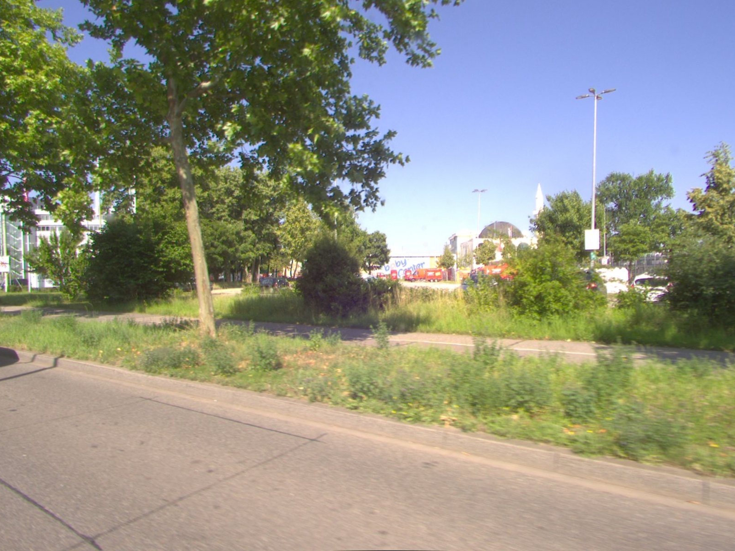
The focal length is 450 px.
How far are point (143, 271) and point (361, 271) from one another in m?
13.2

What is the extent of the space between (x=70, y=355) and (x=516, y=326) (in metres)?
10.1

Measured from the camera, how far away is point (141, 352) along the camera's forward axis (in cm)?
871

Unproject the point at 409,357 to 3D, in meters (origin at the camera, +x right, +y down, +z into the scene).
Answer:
(0.74, 1.37, 7.74)

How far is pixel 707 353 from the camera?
8.92 m

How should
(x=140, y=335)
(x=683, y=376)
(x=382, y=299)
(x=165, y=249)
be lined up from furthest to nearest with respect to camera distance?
(x=165, y=249)
(x=382, y=299)
(x=140, y=335)
(x=683, y=376)

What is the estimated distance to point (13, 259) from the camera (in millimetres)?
49999

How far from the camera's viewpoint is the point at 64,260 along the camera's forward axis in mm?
30503

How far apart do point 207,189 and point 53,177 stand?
4968cm

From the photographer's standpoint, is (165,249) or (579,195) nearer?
(165,249)

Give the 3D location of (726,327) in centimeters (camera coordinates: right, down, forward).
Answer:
(837, 117, 1013)

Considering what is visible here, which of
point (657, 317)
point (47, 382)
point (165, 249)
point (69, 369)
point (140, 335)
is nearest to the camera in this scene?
point (47, 382)

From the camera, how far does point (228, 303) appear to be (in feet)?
67.3

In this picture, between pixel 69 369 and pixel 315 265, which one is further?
pixel 315 265

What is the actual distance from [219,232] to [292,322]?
4515cm

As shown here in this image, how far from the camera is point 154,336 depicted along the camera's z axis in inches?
402

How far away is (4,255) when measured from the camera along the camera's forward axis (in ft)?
164

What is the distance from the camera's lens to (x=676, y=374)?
6102 millimetres

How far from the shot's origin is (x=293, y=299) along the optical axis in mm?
18482

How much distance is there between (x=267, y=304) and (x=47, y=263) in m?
20.1

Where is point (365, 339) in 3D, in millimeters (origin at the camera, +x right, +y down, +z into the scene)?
(-48, 1590, 11571)

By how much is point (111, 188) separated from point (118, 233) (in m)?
14.5

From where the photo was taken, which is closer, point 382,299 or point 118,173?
point 118,173
